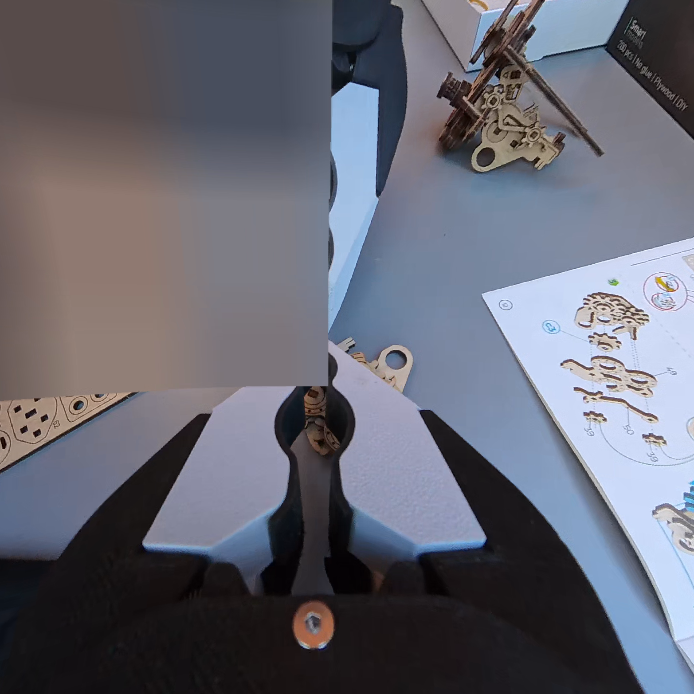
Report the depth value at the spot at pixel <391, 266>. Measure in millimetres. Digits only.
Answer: 204
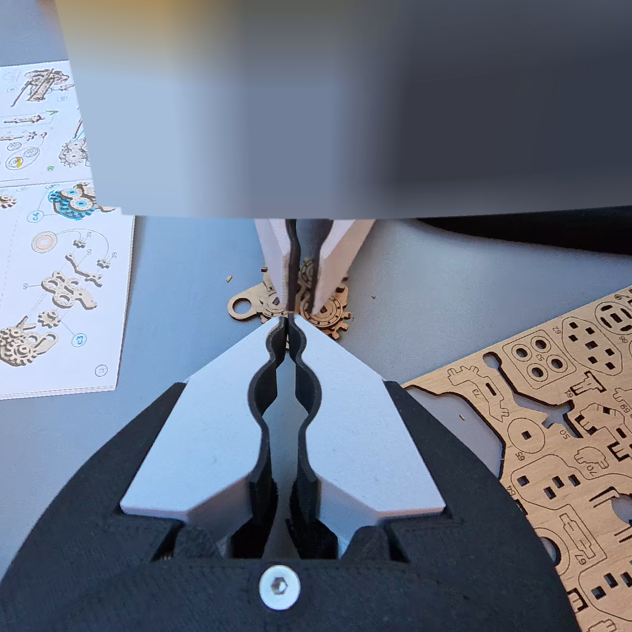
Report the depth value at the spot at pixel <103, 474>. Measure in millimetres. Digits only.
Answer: 65
